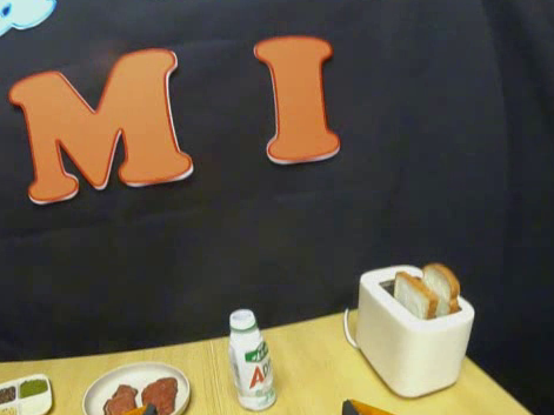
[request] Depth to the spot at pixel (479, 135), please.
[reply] 813 millimeters.
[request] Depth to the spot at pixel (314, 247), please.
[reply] 795 millimeters.
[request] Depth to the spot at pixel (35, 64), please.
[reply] 585 millimeters.
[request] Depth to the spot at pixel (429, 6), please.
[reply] 721 millimeters.
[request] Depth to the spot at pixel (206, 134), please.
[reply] 695 millimeters.
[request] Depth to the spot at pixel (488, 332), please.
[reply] 884 millimeters.
